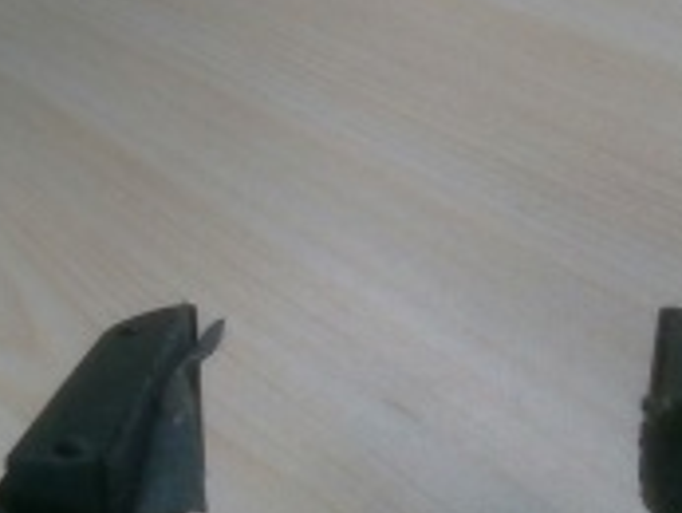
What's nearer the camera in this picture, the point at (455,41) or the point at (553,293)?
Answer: the point at (553,293)
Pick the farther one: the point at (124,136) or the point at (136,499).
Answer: the point at (124,136)
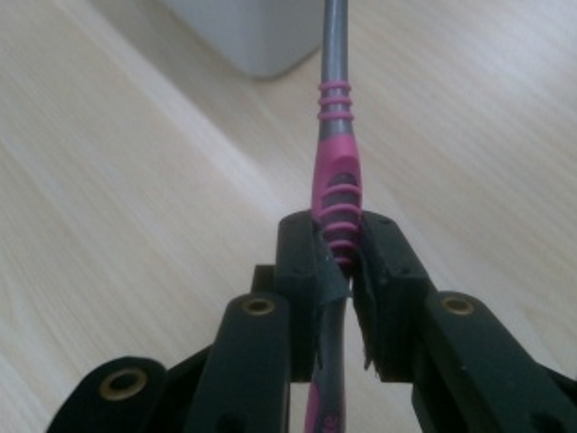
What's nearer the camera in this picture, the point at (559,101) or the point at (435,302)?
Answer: the point at (435,302)
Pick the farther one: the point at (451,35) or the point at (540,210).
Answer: the point at (451,35)
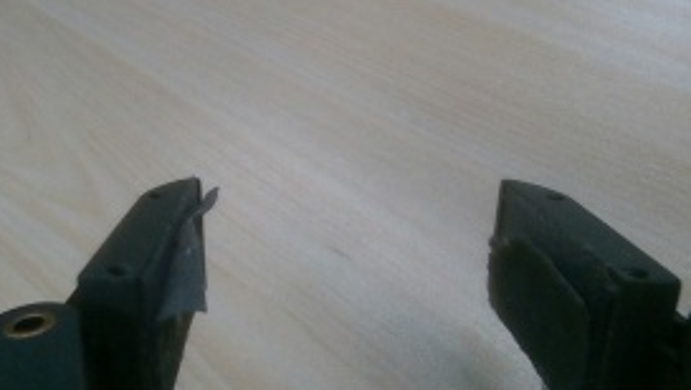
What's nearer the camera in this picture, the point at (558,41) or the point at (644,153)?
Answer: the point at (644,153)
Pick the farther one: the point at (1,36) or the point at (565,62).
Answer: the point at (1,36)
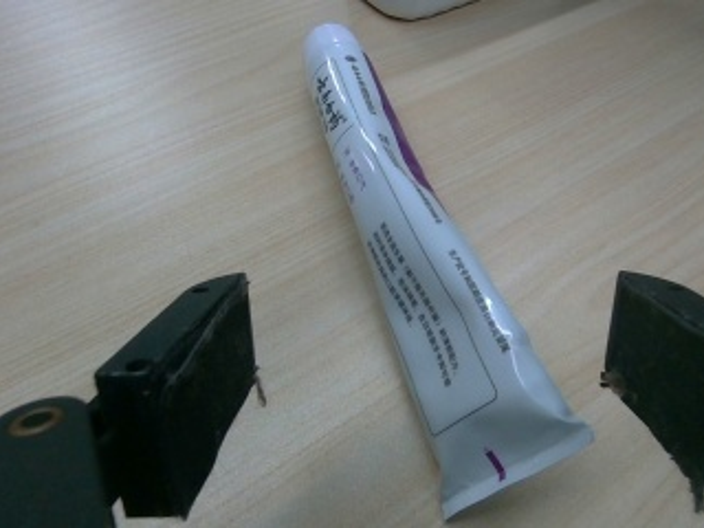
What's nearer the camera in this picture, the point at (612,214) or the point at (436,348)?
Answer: the point at (436,348)
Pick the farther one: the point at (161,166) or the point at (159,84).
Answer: the point at (159,84)
